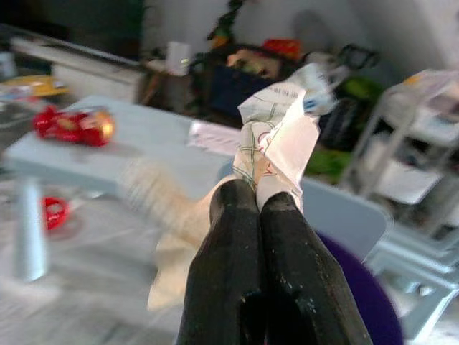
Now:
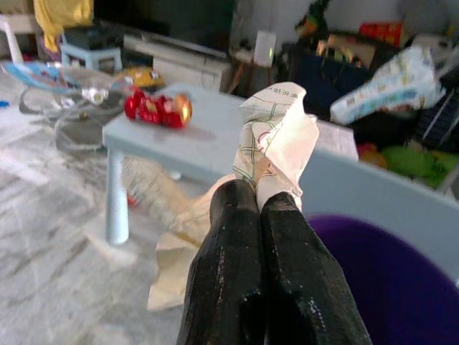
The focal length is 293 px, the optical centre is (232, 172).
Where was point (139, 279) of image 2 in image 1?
[67, 315]
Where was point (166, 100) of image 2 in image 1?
[83, 115]
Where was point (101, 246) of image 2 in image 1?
[11, 287]
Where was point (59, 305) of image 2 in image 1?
out of view
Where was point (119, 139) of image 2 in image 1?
[32, 162]
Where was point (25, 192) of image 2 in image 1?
out of view
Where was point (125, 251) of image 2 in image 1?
[44, 286]
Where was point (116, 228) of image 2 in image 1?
[31, 262]
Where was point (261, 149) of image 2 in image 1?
moved
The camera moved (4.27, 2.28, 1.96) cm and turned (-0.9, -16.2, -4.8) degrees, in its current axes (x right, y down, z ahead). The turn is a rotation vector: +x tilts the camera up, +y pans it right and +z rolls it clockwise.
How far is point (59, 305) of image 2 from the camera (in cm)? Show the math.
Match in image 1: out of view, so can't triangulate
Estimated depth ≈ 87.2 cm
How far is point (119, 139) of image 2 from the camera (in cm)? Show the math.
Match in image 1: (32, 162)
Lens distortion: small
With the camera's turn undone = (32, 162) rotated by (0.9, 16.2, 4.8) degrees = (137, 148)
Disparity in x = 137 - 119 = 18 px
Pixels from centre = 137 - 232 = -95 px
Depth = (focal length · move right - pixels from centre · move ahead) / disparity = (293 · 4.27 - (-95) · 1.96) / 18 = (1251.11 - (-186.2)) / 18 = 1437.31 / 18 = 79.9 cm
